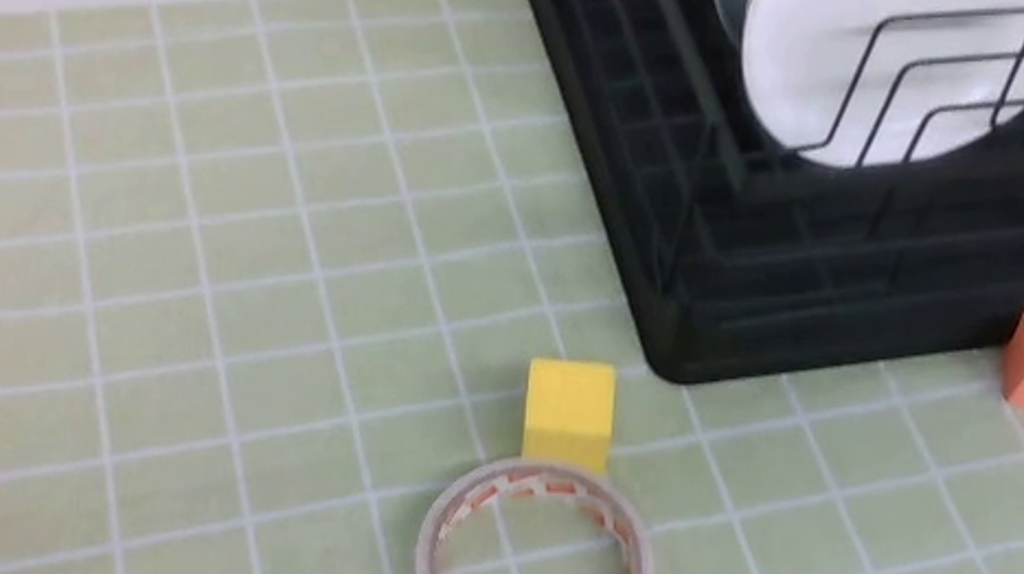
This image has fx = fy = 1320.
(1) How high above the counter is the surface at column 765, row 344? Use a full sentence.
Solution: Relative to the counter, the height of the surface at column 765, row 344 is 0.023 m.
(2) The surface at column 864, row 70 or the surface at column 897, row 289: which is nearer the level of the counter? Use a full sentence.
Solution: The one that's lower is the surface at column 897, row 289.
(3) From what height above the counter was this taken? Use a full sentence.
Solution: The lens's height over the counter is 0.473 m.
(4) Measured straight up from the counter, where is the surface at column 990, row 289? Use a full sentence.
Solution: Relative to the counter, the height of the surface at column 990, row 289 is 0.036 m.
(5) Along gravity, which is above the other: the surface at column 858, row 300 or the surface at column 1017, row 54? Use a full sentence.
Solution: The one that's higher is the surface at column 1017, row 54.
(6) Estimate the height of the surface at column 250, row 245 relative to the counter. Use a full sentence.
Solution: The surface at column 250, row 245 is 0.000 m above the counter.
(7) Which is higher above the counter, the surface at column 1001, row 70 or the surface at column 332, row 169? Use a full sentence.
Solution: The one that's higher is the surface at column 1001, row 70.
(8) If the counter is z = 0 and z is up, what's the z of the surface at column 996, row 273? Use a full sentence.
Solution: The surface at column 996, row 273 is 0.025 m above the counter.
